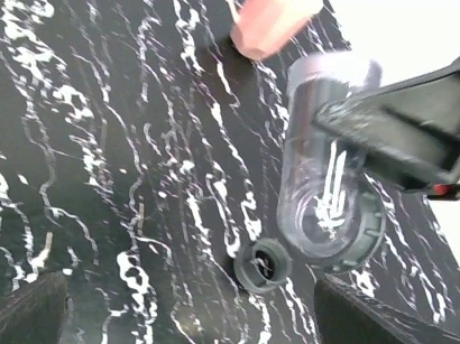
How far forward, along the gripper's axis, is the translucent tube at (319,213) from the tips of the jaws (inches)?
3.5 inches
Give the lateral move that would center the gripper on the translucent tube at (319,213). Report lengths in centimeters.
Right: 7.4 centimeters
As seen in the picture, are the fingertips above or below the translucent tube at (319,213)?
Below
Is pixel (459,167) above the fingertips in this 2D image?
Yes
